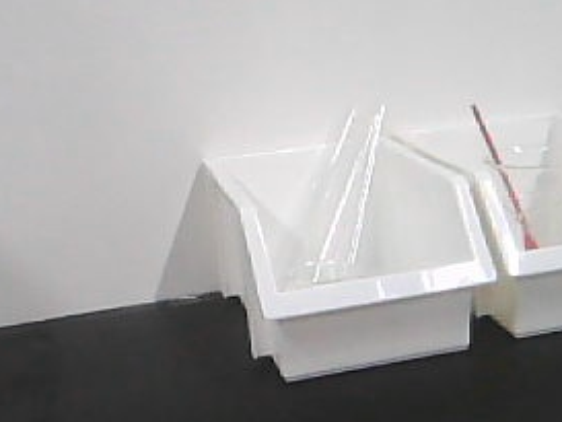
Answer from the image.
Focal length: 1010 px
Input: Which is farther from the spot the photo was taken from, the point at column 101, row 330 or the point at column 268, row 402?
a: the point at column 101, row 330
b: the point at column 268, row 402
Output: a
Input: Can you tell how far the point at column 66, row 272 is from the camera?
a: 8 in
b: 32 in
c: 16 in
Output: b
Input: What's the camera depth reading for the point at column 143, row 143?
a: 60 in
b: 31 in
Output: b
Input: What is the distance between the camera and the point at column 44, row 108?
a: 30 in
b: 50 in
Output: a
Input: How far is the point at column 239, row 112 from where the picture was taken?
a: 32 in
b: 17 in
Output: a
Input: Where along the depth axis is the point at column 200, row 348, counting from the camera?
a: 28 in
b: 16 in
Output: a
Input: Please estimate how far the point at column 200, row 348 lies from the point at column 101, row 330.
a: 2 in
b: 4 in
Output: b
